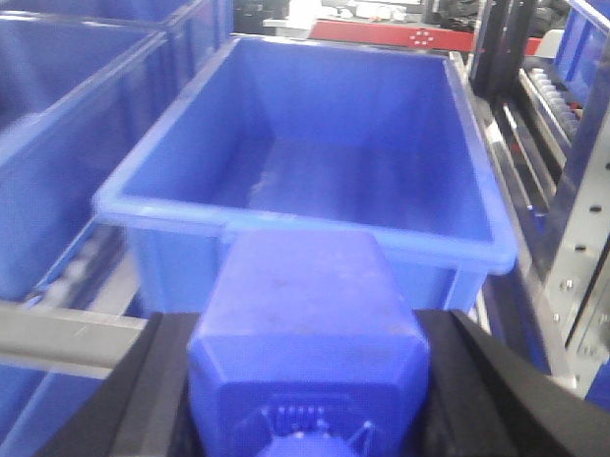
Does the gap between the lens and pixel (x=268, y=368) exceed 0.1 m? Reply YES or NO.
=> NO
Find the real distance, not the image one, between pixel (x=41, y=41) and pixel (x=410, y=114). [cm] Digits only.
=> 61
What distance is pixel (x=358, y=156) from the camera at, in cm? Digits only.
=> 80
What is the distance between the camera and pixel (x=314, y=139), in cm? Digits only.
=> 84
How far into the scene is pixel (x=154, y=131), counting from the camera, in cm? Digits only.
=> 50
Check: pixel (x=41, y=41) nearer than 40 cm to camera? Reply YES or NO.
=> NO
